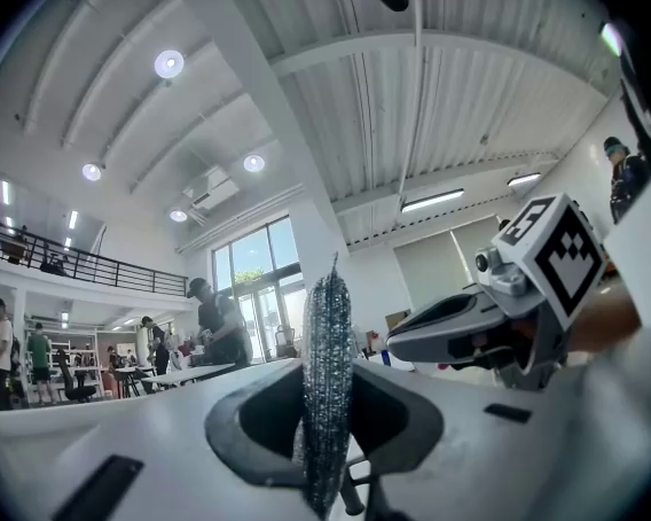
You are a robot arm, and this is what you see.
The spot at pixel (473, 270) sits 11 feet from the camera.
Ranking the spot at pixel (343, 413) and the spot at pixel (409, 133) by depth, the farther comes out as the spot at pixel (409, 133).
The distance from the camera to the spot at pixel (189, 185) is 12 feet.
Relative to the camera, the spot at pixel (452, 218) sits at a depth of 12 feet.
